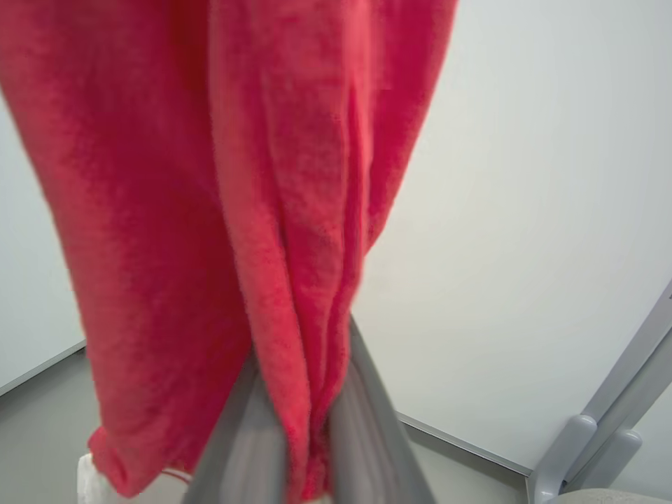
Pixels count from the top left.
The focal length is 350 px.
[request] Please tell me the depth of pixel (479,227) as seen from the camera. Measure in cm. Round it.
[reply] 58
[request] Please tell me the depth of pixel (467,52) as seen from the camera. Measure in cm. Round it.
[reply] 52
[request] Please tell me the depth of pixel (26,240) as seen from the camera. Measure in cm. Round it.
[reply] 53
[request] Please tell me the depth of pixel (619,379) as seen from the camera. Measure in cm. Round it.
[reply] 57
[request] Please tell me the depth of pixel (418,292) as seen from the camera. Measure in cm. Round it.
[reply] 64
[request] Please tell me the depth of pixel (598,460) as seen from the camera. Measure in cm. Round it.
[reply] 60
